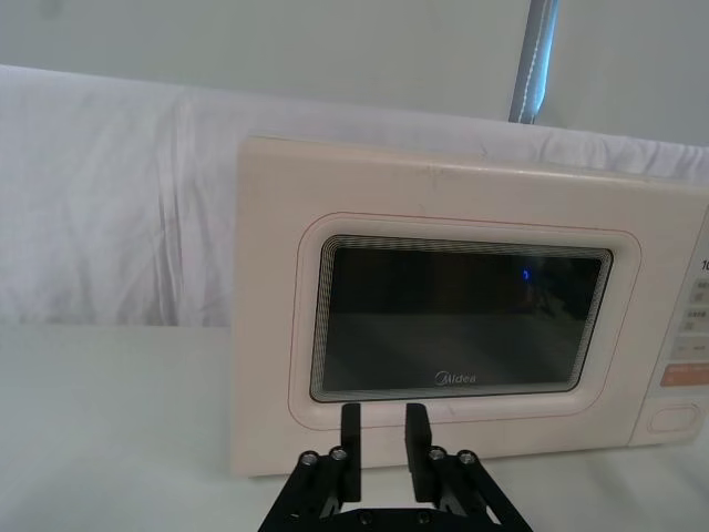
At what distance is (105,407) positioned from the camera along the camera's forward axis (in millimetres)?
408

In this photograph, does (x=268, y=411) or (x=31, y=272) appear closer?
(x=268, y=411)

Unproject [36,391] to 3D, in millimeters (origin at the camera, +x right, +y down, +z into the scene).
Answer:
(-310, 121, 419)

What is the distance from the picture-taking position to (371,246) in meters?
0.286

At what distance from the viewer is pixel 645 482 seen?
1.226ft

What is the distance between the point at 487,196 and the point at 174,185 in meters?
0.461

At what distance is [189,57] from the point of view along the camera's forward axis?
0.772 m

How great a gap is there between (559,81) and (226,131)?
27.84 inches

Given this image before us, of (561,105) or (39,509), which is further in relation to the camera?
(561,105)

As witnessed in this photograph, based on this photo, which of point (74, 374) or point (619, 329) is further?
point (74, 374)

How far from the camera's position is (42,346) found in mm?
496

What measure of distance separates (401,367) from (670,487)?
26.6cm

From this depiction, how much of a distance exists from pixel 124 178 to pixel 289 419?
442 millimetres

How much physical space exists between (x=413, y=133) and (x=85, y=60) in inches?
22.68

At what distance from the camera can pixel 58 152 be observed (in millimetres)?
561

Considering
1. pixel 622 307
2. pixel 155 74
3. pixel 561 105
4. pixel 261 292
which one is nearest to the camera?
pixel 261 292

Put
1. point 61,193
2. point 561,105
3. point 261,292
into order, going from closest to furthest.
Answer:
1. point 261,292
2. point 61,193
3. point 561,105

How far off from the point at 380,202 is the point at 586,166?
1.828 feet

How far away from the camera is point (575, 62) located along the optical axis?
90.1cm

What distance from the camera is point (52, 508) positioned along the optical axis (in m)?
0.303

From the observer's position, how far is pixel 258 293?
0.902 feet

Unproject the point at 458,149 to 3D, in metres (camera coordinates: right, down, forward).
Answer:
(0.149, -0.174, 0.650)

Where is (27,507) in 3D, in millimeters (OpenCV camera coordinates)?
(-229, 167, 302)
